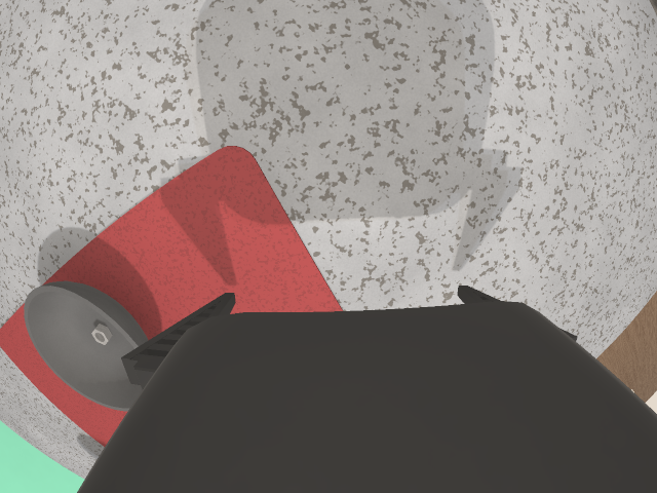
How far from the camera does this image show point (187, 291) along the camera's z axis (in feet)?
0.426

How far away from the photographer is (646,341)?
1408 mm

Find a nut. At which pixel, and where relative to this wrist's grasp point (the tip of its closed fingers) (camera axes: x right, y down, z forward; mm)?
[100,336], offset (-130, 28, 8)

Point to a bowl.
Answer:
[76, 345]

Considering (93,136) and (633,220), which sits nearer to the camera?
(93,136)

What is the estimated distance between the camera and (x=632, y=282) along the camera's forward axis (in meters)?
0.150

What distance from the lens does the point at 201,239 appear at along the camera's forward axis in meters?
0.120

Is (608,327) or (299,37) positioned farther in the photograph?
(608,327)

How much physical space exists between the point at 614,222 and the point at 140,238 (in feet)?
0.803

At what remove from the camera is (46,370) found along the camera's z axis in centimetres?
15.6

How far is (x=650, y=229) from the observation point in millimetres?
132

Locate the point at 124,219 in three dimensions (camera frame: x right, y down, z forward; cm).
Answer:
(-8.6, -1.2, 11.4)

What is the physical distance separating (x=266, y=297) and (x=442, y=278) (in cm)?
7.9

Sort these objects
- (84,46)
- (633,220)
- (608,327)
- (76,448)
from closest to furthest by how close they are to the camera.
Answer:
(84,46) → (633,220) → (608,327) → (76,448)

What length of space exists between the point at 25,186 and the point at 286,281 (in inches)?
5.65

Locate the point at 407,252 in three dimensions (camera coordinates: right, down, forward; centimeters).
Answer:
(3.3, 0.2, 12.8)

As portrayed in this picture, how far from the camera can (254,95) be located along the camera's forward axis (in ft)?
0.325

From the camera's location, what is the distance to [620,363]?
1.453 m

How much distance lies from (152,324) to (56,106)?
0.114 metres
